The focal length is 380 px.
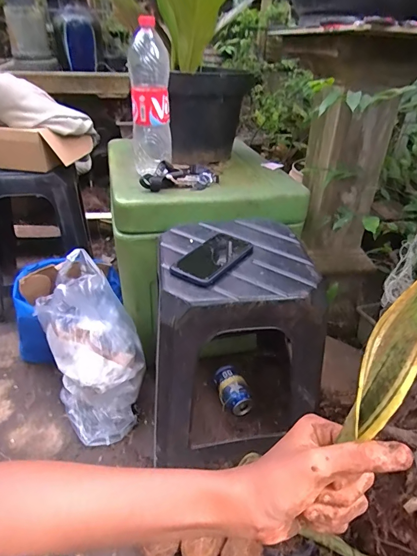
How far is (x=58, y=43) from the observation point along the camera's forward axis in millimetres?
1727

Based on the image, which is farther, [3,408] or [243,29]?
[243,29]

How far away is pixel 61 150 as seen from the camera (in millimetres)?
1040

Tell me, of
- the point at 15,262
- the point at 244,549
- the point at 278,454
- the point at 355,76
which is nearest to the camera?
the point at 278,454

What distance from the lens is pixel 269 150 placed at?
7.635 ft

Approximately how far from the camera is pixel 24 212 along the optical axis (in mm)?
1527

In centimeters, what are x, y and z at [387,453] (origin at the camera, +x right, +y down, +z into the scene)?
(12.1, 11.9, 25.4)

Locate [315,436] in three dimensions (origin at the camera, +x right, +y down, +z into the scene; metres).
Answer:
(0.084, 0.124, 0.294)

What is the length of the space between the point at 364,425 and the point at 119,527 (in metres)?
0.20

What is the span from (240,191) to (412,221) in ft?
1.28

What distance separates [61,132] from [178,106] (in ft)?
1.07

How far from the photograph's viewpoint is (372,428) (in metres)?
0.27

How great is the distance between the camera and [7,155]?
997 mm

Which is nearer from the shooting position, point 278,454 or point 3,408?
point 278,454

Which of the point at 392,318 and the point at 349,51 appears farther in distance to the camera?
the point at 349,51

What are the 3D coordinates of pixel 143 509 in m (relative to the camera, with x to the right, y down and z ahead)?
(-0.048, 0.172, 0.279)

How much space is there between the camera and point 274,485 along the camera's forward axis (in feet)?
0.88

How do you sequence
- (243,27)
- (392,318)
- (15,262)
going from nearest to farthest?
1. (392,318)
2. (15,262)
3. (243,27)

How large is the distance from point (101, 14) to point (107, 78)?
530 millimetres

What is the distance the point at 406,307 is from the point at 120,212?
2.091 feet

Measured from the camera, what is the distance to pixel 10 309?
1121mm

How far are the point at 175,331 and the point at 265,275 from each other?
17.3 centimetres

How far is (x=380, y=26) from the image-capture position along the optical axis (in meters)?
0.59
